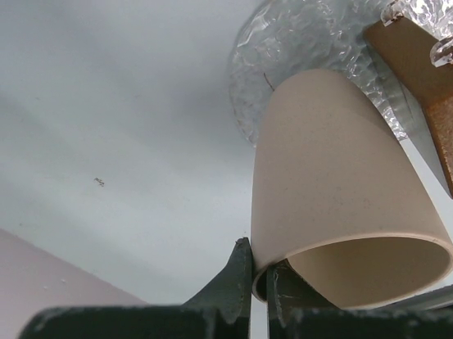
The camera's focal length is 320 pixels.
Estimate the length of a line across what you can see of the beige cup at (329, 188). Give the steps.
True size ≈ 6.4 cm
Edge pixels: (253, 188), (423, 188)
Size in the image = 423 − 253 = 170 px
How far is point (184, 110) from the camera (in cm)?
19.0
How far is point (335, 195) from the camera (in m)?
0.105
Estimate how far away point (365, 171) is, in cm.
11.0
